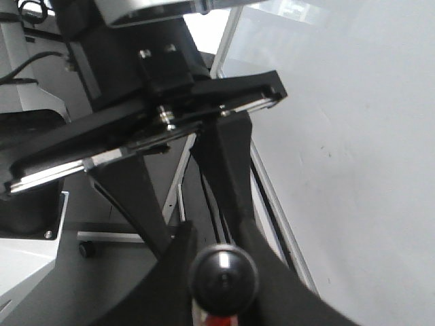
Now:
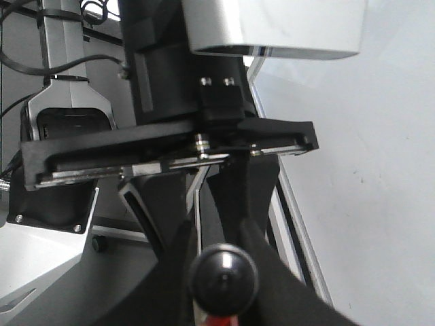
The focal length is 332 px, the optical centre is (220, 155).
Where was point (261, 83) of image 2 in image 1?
[229, 70]
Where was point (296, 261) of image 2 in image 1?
[277, 242]
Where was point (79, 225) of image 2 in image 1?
[49, 231]
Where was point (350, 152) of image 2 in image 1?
[317, 128]
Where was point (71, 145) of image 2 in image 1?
moved
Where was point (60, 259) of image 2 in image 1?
[33, 268]
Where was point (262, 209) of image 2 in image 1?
moved
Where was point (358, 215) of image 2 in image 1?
[329, 189]
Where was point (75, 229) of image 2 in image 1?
[45, 236]
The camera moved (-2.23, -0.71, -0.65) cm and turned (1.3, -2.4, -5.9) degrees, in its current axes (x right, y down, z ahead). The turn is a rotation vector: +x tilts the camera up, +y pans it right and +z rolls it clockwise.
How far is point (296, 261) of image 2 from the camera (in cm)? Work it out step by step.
Match in image 1: (277, 242)
Lens distortion: small
With the camera's turn undone = (277, 242) rotated by (-1.3, 2.4, 5.9) degrees = (282, 257)
Parallax in x = 282 - 296 = -14 px
Pixels from centre = 282 - 220 = 62 px
Depth = (focal length * move right - pixels from centre * move ahead) / parallax = (332 * (-2.23) - 62 * (-0.65)) / (-14) = (-740.36 - (-40.3)) / (-14) = -700.06 / (-14) = 50.0 cm
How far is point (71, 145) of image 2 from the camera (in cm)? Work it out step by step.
Match in image 1: it moved, so can't triangulate
Depth by eye ~ 13.3 cm
